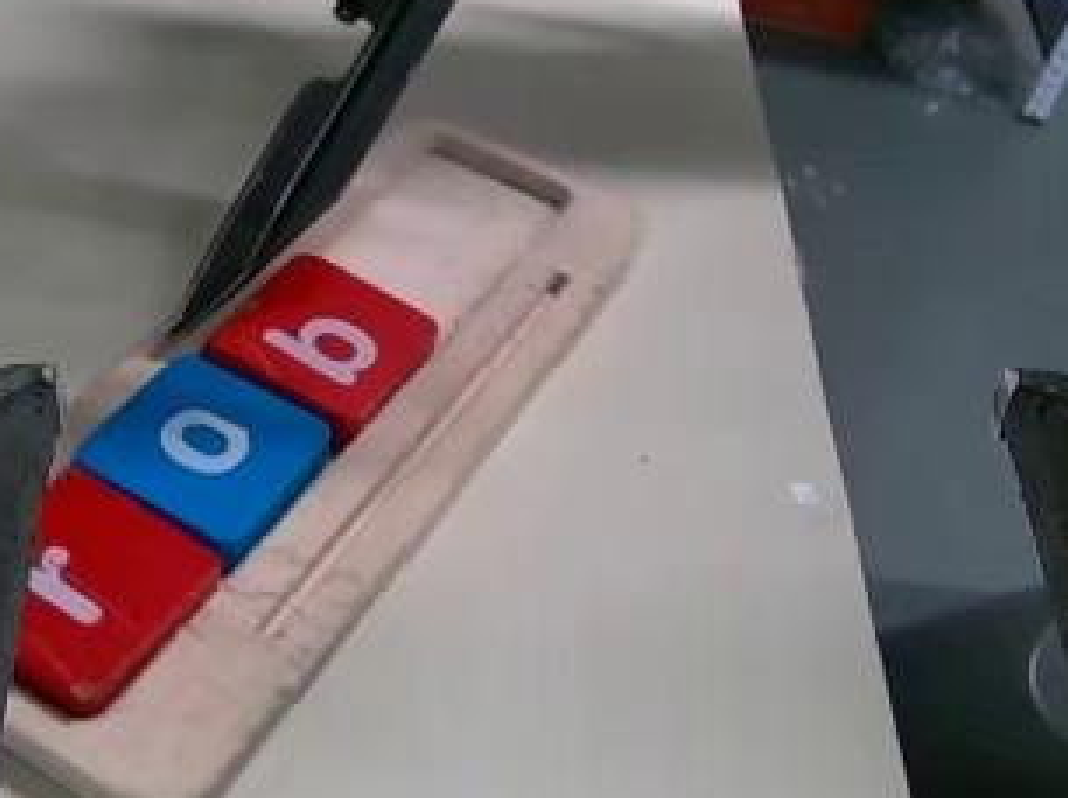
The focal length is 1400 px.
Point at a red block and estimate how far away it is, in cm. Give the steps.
Position in the image: (113, 575)
Endpoints: (34, 692), (148, 512)
Apparent size = sqrt((148 - 34)**2 + (692 - 512)**2) = 213 px
True size ~ 3.4 cm
Distance from the camera = focal length * true size / apparent size = 1400 * 3.4 / 213 = 22.3 cm
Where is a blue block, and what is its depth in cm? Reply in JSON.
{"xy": [208, 449], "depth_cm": 23.6}
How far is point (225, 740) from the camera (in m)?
0.203
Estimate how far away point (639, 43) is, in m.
0.379
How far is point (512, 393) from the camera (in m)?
0.271
